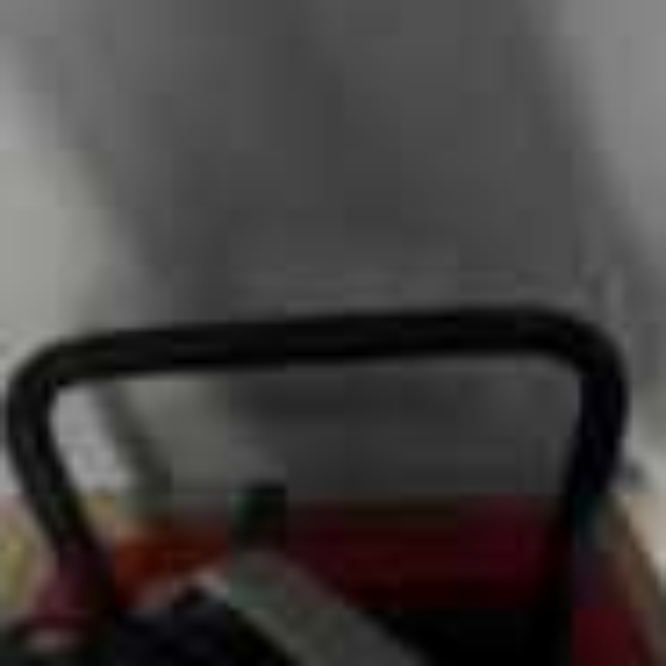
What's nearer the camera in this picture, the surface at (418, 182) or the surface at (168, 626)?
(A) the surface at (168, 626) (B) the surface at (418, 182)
(A) the surface at (168, 626)
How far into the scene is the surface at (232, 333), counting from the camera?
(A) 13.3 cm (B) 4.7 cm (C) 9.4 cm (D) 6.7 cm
(A) 13.3 cm
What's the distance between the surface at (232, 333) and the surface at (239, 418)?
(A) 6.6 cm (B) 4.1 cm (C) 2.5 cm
(A) 6.6 cm
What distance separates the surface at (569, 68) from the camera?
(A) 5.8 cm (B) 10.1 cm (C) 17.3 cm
(C) 17.3 cm
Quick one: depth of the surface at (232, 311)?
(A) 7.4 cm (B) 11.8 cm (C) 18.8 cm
(C) 18.8 cm
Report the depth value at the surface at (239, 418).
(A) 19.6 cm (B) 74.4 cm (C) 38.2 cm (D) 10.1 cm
(A) 19.6 cm
